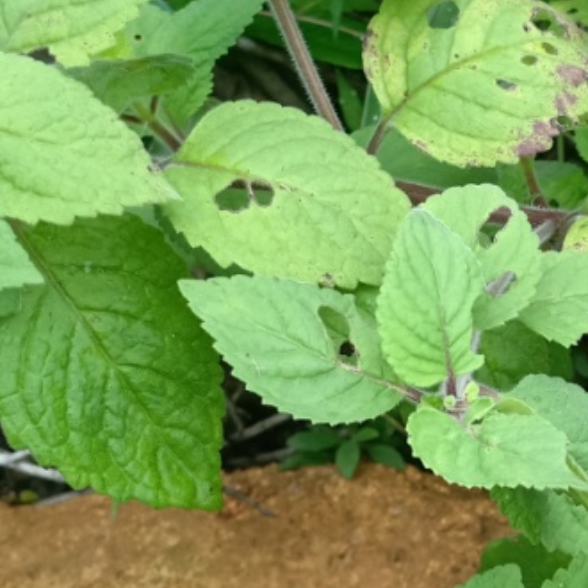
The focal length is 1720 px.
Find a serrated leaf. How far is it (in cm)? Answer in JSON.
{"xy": [104, 367], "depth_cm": 45.7}
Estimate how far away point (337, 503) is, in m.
0.665
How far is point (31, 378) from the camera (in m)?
0.456
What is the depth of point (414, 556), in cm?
64.7
